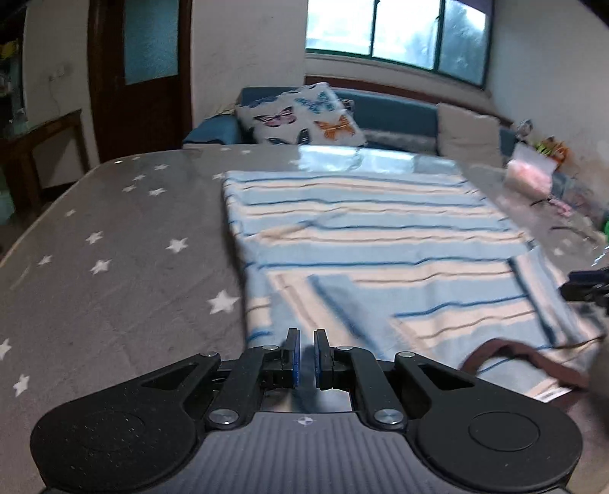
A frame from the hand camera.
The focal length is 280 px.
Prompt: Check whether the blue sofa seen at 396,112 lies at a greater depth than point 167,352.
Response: yes

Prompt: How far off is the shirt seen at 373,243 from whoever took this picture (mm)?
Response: The shirt seen at 373,243 sits about 287 millimetres away.

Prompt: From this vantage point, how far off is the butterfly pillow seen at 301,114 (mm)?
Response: It's roughly 1391 millimetres from the lens.

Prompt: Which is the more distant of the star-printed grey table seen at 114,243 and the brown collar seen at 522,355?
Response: The star-printed grey table sits farther back.

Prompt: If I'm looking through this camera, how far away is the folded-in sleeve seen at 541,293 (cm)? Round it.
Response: That's 23 centimetres.

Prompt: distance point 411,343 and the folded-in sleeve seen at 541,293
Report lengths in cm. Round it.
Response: approx 19 centimetres

